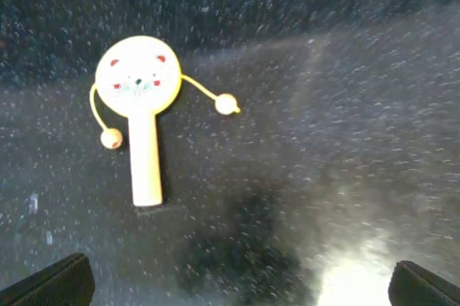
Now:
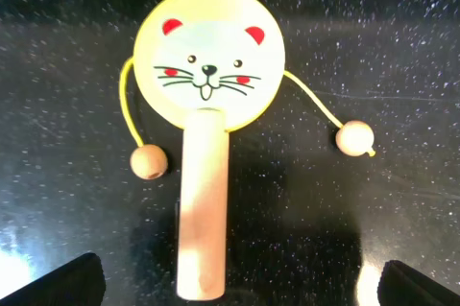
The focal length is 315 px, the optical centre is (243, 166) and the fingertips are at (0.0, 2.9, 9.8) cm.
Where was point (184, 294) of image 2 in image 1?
[137, 202]
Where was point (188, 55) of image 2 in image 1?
[126, 76]
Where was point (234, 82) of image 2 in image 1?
[152, 85]
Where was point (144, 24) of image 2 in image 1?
[100, 63]
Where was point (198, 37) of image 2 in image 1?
[129, 65]
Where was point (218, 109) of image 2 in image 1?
[146, 101]
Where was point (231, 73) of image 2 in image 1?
[150, 80]
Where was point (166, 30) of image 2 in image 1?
[112, 64]
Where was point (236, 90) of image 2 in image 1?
[154, 89]
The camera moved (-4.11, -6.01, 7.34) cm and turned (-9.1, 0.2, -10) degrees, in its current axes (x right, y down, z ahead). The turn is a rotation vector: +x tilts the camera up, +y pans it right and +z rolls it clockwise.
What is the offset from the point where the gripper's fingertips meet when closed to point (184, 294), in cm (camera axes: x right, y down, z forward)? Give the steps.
Match in image 1: (137, 202)
Lens distortion: small
Corrected for the turn = (137, 202) rotated by (9.1, -0.2, 10) degrees = (136, 133)
Disparity in y = 133 - 294 = -161 px
Pixels from centre = 133 - 166 = -33 px
Depth = (focal length * move down - pixels from centre * move ahead) / disparity = (315 * (-6.01) - (-33) * 7.34) / (-161) = (-1893.15 - (-242.22)) / (-161) = -1650.93 / (-161) = 10.3 cm
Right of the camera = (x - centre x) * depth / focal length = (184 - 243) * 10.3 / 315 = -1.9 cm
Down from the camera = (y - centre y) * depth / focal length = (294 - 166) * 10.3 / 315 = 4.2 cm
Offset = (right, down, depth) - fingertips = (-1.9, 4.2, 10.3) - (0.0, 2.9, 9.8) = (-1.9, 1.3, 0.5) cm
If I closed now, would that point be between the fingertips? maybe
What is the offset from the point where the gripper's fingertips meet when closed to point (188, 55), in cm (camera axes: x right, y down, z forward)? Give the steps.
Match in image 1: (126, 76)
Lens distortion: small
Corrected for the turn = (126, 76) rotated by (9.1, -0.2, 10) degrees = (140, -2)
Disparity in y = -2 - 55 = -57 px
Pixels from centre = -2 - 166 = -168 px
Depth = (focal length * move down - pixels from centre * move ahead) / disparity = (315 * (-6.01) - (-168) * 7.34) / (-57) = (-1893.15 - (-1233.12)) / (-57) = -660.03 / (-57) = 11.6 cm
Right of the camera = (x - centre x) * depth / focal length = (188 - 243) * 11.6 / 315 = -2.0 cm
Down from the camera = (y - centre y) * depth / focal length = (55 - 166) * 11.6 / 315 = -4.1 cm
Offset = (right, down, depth) - fingertips = (-2.0, -4.1, 11.6) - (0.0, 2.9, 9.8) = (-2.0, -7.0, 1.8) cm
If I closed now, would that point be between the fingertips? no
